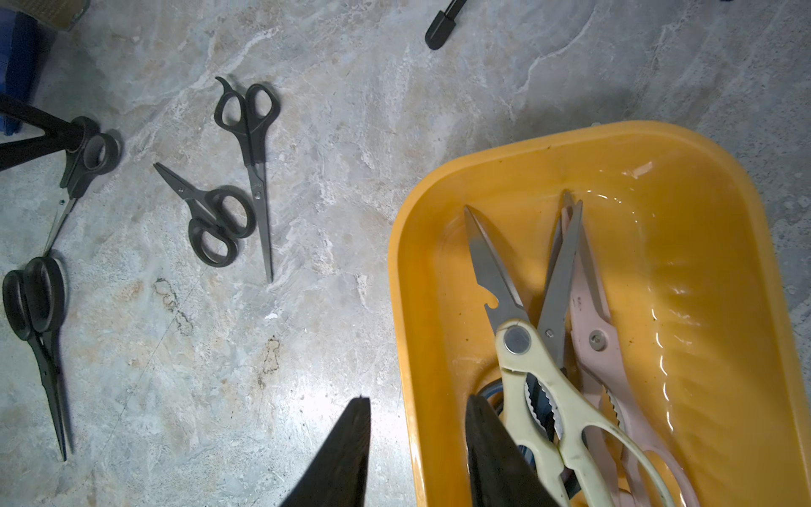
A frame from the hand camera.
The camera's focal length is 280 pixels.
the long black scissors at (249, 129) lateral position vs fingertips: Left: 14 cm
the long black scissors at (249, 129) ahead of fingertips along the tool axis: 19 cm
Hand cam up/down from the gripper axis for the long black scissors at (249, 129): Up
